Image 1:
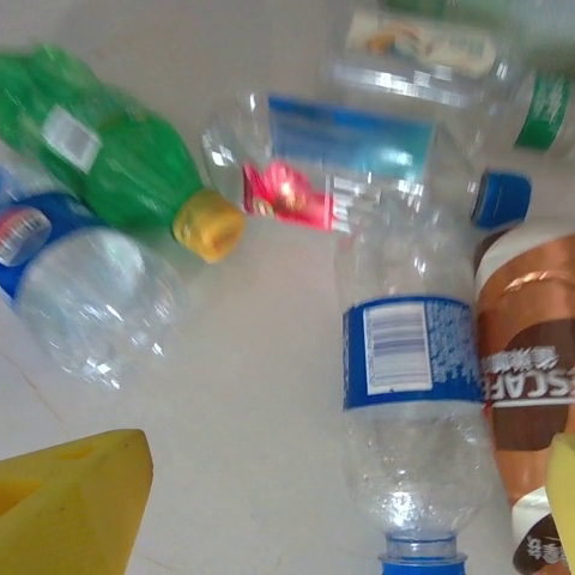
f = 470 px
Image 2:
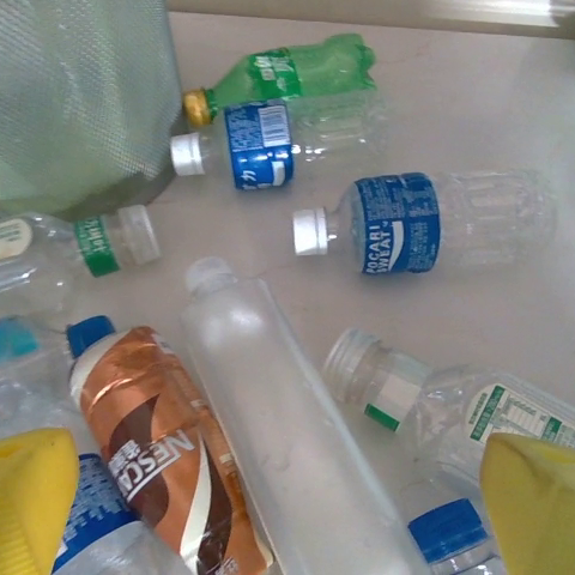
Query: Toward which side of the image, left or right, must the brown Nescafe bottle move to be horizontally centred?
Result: Right.
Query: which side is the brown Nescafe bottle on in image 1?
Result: Right.
